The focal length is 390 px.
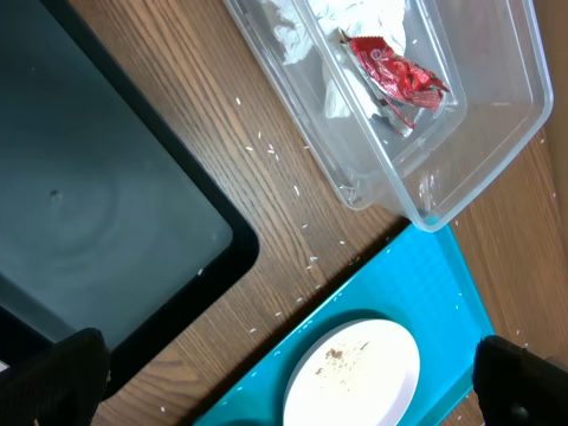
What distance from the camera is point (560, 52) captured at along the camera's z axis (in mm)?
447

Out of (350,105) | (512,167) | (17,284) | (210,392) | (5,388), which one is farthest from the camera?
(512,167)

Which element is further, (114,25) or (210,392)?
(210,392)

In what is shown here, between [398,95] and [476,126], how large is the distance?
4.30 inches

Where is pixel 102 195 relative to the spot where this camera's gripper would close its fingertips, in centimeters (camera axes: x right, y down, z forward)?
(-13.9, -4.7, 20.0)

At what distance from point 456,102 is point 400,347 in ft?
0.972

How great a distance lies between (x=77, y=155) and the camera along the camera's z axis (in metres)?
0.283

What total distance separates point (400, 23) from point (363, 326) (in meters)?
0.311

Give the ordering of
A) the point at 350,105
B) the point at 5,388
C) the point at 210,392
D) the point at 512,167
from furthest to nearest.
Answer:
1. the point at 512,167
2. the point at 210,392
3. the point at 350,105
4. the point at 5,388

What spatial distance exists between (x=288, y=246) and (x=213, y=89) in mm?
161

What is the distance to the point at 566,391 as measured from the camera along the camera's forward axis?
6.5cm

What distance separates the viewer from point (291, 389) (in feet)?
1.321

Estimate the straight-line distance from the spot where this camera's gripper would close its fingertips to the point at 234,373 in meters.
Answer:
0.322

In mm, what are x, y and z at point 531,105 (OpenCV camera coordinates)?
(231, -100, 350)

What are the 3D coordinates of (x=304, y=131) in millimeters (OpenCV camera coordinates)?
(19, -74, 350)

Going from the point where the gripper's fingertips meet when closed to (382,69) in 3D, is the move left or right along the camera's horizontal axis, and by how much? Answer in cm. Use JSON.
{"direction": "right", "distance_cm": 8.5}

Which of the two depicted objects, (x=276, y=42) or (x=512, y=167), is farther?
(x=512, y=167)

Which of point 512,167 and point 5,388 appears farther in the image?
point 512,167

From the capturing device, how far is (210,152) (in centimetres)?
32.7

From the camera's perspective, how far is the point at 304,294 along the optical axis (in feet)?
1.316

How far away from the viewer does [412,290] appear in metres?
0.465

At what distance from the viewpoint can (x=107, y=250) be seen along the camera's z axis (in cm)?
30.6

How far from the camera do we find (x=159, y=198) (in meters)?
0.314

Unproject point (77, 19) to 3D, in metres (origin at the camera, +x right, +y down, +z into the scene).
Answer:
(-0.140, -0.131, 0.262)

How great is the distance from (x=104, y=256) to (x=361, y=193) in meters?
0.245

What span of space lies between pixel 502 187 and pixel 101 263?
48.2 centimetres

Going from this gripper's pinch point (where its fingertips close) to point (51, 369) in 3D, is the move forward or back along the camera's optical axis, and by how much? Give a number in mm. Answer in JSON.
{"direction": "back", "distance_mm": 20}
